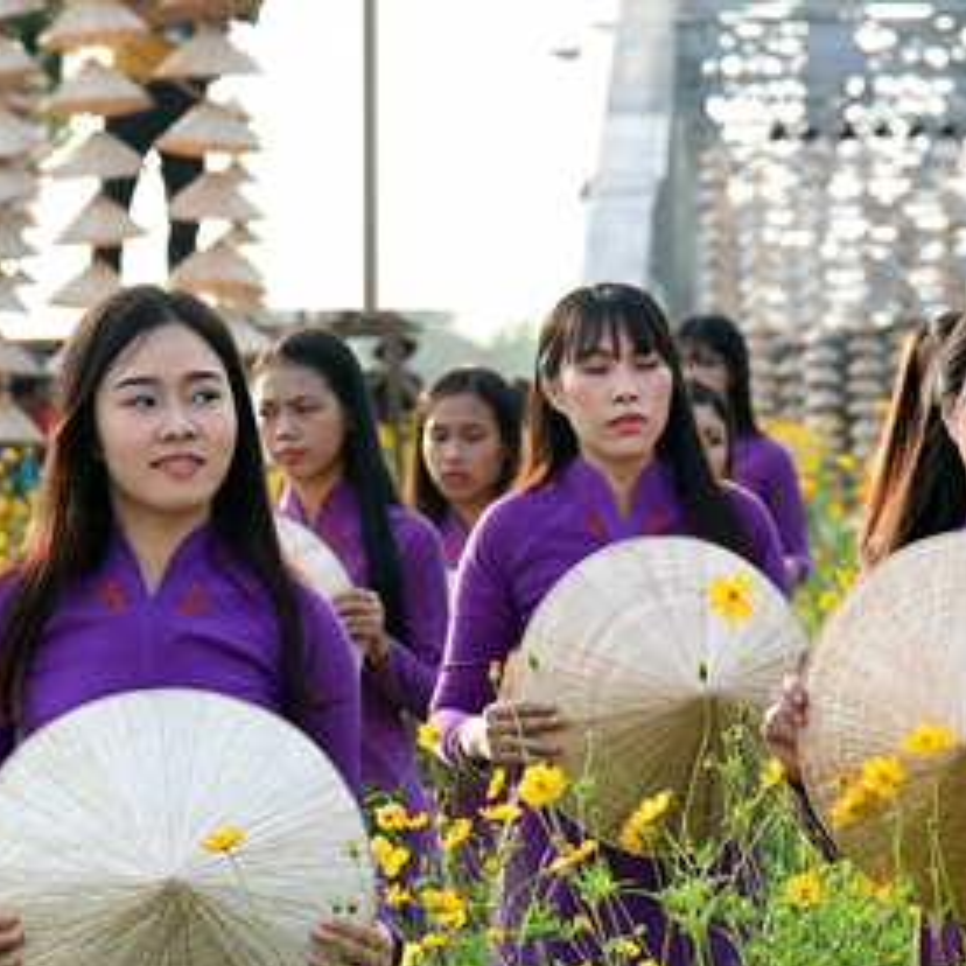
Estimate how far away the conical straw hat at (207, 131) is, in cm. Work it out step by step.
Edge pixels: (154, 142), (258, 137)
Real size ≈ 30.8 cm
Apparent size = √((258 − 154)² + (142 − 137)²) = 104 px
Focal length ≈ 3550 px
Distance from the camera = focal length × real size / apparent size = 3550 × 30.8 / 104 = 1051.3 cm
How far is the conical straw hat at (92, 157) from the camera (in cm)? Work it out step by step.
Edge pixels: (44, 164), (142, 166)
Real size ≈ 30.1 cm
Apparent size = √((142 − 44)² + (166 − 164)²) = 98 px
Distance from the camera = focal length × real size / apparent size = 3550 × 30.1 / 98 = 1090.4 cm
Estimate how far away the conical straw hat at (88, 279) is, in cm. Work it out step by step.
Edge pixels: (48, 306), (103, 257)
Real size ≈ 22.6 cm
Apparent size = √((103 − 48)² + (306 − 257)²) = 74 px
Distance from the camera = focal length × real size / apparent size = 3550 × 22.6 / 74 = 1084.2 cm
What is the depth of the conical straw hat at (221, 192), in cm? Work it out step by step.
Edge pixels: (168, 213), (262, 213)
Real size ≈ 28.4 cm
Apparent size = 262 − 168 = 94 px
Distance from the camera = focal length × real size / apparent size = 3550 × 28.4 / 94 = 1072.6 cm
